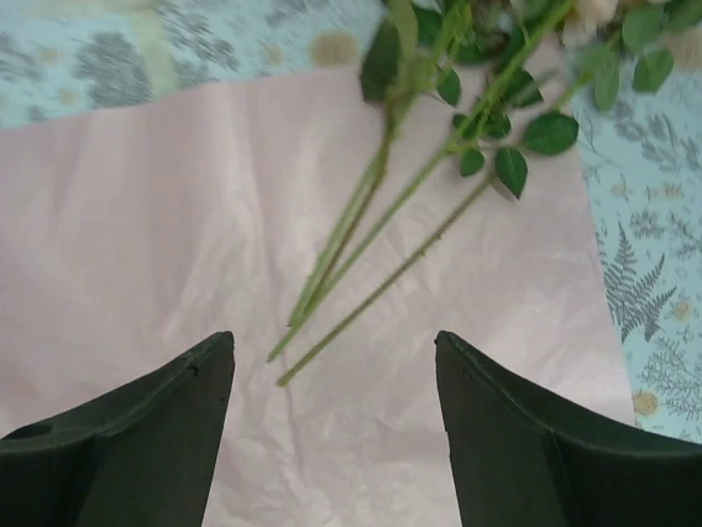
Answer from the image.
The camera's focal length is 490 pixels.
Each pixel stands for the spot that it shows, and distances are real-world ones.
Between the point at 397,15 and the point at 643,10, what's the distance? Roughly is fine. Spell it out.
One hundred seventy-eight millimetres.
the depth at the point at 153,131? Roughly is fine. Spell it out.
Four hundred thirty millimetres.
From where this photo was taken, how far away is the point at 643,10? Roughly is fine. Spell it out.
Three hundred sixty-three millimetres.
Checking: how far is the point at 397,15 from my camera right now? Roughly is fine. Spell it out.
Three hundred seventy-nine millimetres.
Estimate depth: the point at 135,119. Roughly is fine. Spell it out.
Four hundred thirty-three millimetres.
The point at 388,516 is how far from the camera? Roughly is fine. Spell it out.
Three hundred ninety-seven millimetres.
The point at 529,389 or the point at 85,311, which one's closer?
The point at 529,389.
